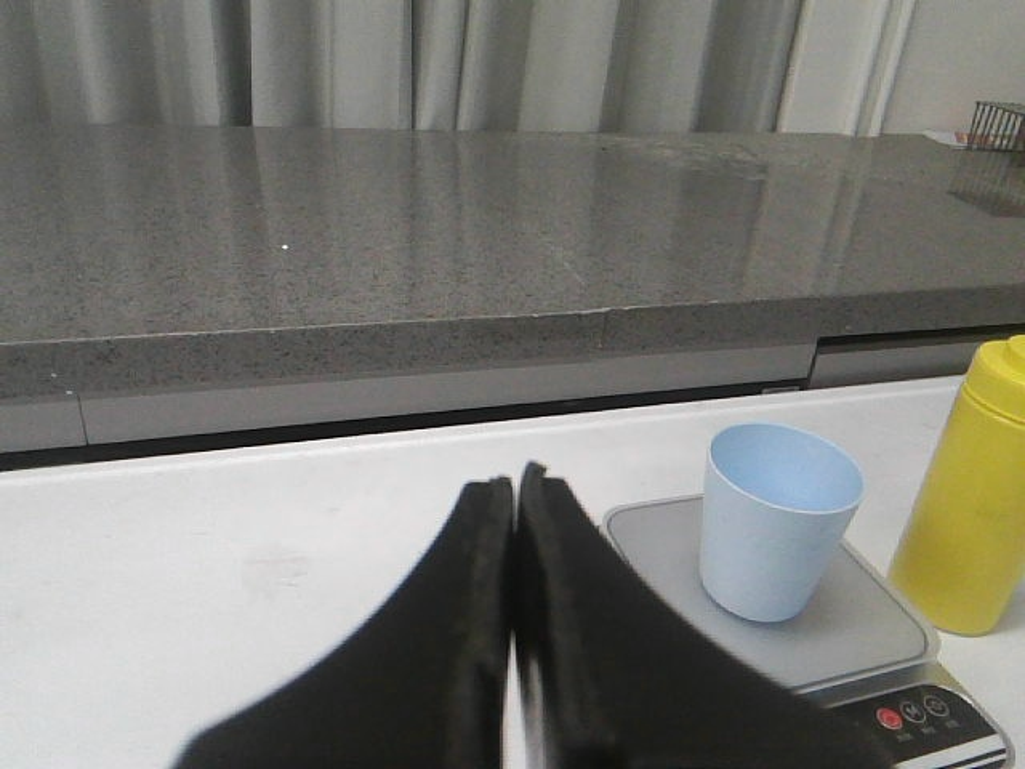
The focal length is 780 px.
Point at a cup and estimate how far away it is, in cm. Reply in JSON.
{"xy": [785, 489], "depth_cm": 41.1}
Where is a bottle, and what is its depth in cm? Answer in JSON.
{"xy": [958, 561], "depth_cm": 45.0}
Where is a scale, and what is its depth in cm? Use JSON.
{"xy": [856, 652], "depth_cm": 39.2}
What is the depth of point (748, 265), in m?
0.703
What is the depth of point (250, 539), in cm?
48.4
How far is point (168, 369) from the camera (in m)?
0.521
